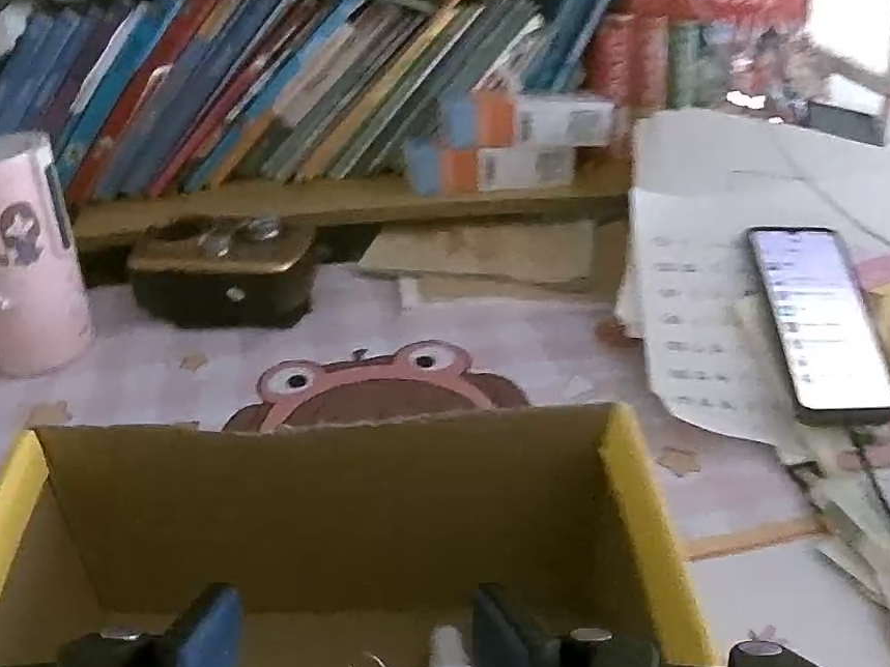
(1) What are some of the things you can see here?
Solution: Books, a phone, papers, a cardboard box, a pink cylinder, small boxes, a dark case
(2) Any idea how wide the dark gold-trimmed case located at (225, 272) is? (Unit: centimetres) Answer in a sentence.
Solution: The real-world width of the dark gold-trimmed case located at (225, 272) is close to 8.0 cm.
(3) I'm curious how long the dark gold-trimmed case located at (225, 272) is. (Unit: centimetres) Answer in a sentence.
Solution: Physically, the dark gold-trimmed case located at (225, 272) is about 14.2 cm in length.
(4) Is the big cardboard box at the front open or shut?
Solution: Open
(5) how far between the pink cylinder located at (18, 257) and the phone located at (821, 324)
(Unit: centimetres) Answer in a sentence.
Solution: As the crow flies, the pink cylinder located at (18, 257) to the phone located at (821, 324) is 54.6 cm.
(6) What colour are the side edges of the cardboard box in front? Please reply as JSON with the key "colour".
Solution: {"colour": "yellow"}
